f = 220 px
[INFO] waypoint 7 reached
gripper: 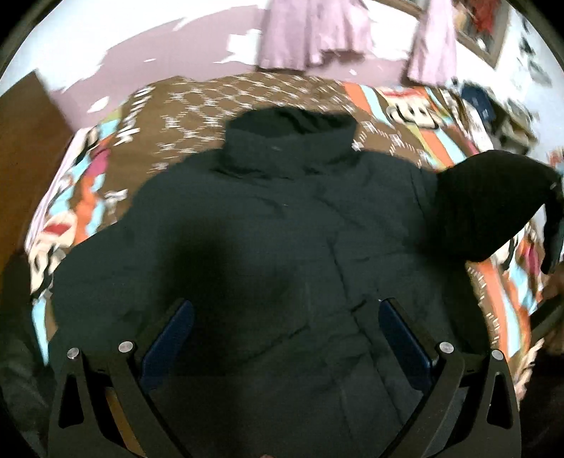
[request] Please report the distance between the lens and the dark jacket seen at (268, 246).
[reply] Maybe 11 in.
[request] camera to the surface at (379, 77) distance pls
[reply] The camera is 33 in from the surface at (379, 77).
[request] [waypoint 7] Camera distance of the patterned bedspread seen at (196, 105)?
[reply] 20 in from the camera.
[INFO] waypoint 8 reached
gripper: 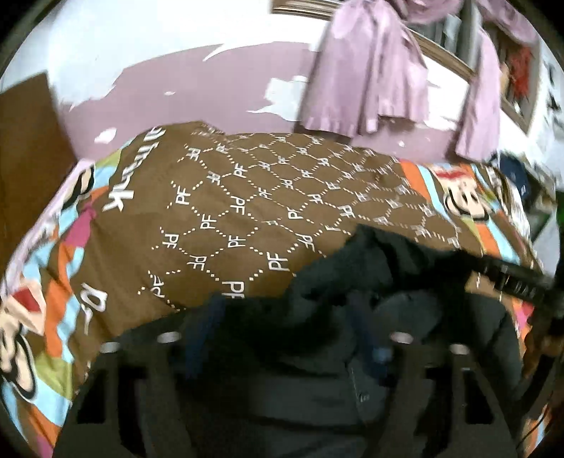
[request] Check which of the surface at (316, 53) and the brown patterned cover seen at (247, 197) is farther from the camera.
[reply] The surface at (316, 53), it's more distant.
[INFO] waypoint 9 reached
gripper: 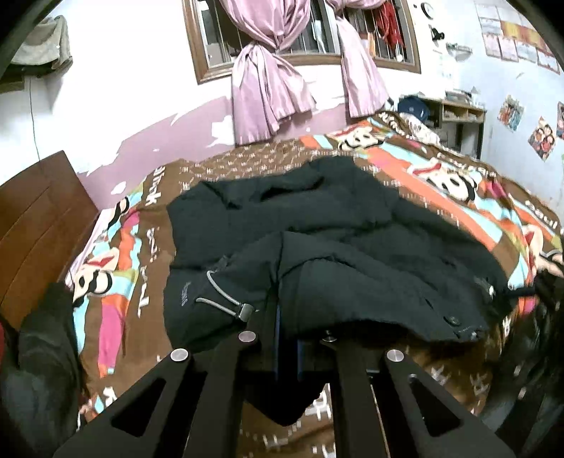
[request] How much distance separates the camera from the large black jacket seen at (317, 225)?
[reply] It's about 14 in away.
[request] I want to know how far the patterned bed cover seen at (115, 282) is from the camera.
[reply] About 17 in from the camera.
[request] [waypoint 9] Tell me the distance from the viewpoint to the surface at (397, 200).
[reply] Roughly 17 in.
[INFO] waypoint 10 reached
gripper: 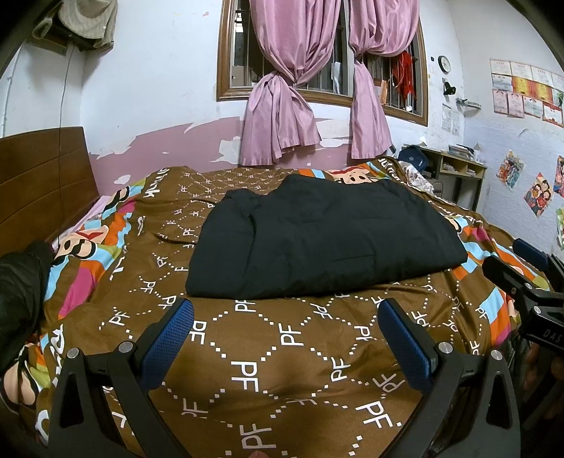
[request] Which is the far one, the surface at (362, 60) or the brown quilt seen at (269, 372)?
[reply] The surface at (362, 60) sits farther back.
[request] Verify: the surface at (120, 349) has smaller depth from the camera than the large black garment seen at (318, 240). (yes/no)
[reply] Yes.
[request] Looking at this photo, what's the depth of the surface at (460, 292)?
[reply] Roughly 11 in.
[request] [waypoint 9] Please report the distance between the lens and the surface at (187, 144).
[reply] 42 in or so.
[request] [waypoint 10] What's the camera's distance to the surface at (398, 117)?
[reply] Approximately 55 in.
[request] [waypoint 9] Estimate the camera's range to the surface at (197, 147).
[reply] Around 43 in.
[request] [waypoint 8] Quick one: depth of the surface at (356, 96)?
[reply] The camera is 22 in from the surface at (356, 96).
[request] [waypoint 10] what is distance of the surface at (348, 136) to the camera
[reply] The surface at (348, 136) sits about 54 in away.
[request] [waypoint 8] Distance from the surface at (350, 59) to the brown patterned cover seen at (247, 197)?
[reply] About 22 in.
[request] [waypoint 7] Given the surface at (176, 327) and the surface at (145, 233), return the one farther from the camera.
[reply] The surface at (145, 233), I'd say.
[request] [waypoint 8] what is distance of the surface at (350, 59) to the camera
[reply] Around 19 in.
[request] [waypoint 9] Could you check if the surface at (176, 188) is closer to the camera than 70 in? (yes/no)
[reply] Yes.
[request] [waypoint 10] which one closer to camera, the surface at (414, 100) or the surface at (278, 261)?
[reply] The surface at (278, 261) is closer to the camera.
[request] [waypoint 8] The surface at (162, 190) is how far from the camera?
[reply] That's 14 in.
